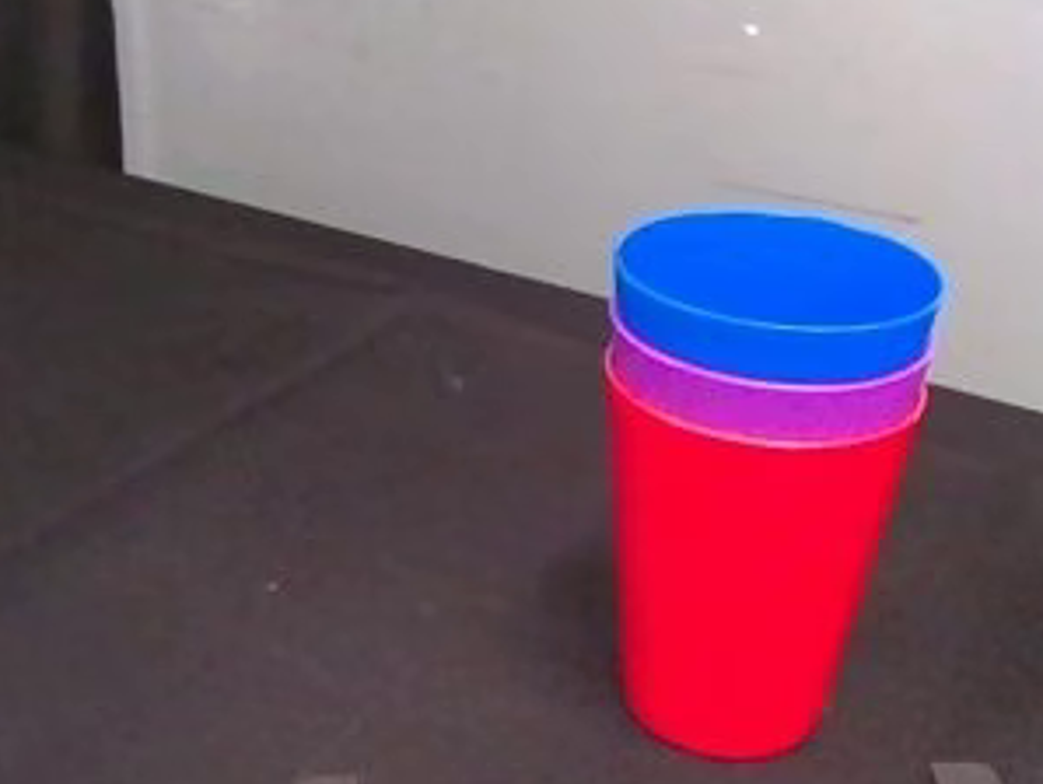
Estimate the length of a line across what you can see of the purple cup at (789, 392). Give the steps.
Real size: about 5.8 cm
Opposite edges: (612, 370), (917, 408)
Size in the image = sqrt((917 - 612)^2 + (408 - 370)^2) = 307 px
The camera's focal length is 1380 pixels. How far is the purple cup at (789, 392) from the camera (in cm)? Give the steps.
Depth = focal length * real size / size in the image = 1380 * 5.8 / 307 = 26.1 cm
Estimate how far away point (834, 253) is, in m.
0.28
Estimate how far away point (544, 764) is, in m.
0.29
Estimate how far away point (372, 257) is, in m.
0.54
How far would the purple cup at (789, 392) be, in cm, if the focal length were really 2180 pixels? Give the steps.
Depth = focal length * real size / size in the image = 2180 * 5.8 / 307 = 41.2 cm
